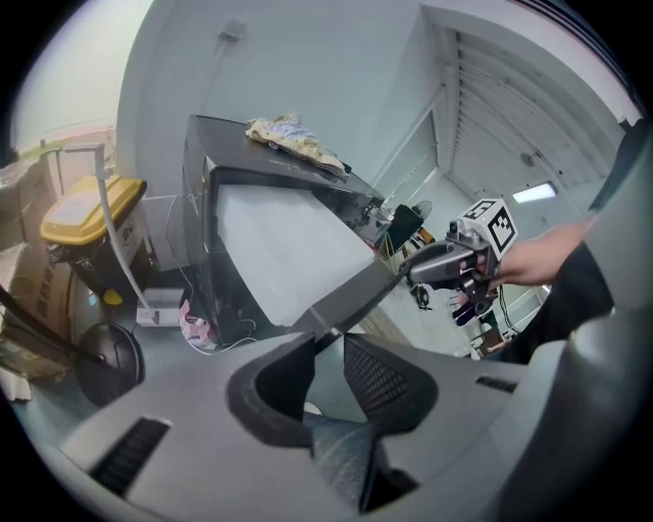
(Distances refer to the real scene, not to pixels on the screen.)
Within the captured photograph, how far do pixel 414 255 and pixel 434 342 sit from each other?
2.910 m

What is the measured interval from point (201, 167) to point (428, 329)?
3.161 meters

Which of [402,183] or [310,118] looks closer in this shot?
[310,118]

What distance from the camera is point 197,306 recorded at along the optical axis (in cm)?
68.4

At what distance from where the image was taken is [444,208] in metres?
4.176

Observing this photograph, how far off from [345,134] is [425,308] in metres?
3.025

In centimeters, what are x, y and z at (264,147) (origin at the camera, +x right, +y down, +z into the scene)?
(-13.3, -24.1, 27.1)

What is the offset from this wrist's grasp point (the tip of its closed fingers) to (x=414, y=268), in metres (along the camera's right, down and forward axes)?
(0.123, -0.040, 0.101)

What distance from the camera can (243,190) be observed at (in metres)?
0.183

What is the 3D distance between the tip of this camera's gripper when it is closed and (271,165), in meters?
0.241

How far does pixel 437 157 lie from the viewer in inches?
123.37

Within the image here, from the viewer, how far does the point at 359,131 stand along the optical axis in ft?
3.509

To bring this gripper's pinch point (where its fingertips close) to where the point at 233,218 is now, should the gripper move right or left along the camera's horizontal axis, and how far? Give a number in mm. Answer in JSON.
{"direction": "left", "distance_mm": 127}

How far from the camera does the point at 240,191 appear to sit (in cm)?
17.9

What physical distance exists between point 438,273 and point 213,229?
1.089ft

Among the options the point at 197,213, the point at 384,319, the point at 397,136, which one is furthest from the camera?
the point at 384,319

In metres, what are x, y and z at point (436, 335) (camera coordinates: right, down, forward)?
(1.966, 1.378, 2.256)

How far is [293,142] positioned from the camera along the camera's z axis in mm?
295

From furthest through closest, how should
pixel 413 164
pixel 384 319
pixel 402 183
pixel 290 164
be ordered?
pixel 402 183 → pixel 413 164 → pixel 384 319 → pixel 290 164

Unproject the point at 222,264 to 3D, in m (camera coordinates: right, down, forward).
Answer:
(-0.186, 0.009, 0.244)

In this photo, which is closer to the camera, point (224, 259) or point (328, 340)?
point (328, 340)

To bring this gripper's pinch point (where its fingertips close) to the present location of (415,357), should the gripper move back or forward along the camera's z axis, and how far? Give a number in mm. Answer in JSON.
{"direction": "back", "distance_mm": 53}

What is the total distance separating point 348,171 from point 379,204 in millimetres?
187

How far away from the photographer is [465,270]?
0.610 ft

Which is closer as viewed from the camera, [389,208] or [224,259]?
[224,259]

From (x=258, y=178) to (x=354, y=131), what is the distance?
1325mm

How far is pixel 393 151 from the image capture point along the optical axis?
160.7 centimetres
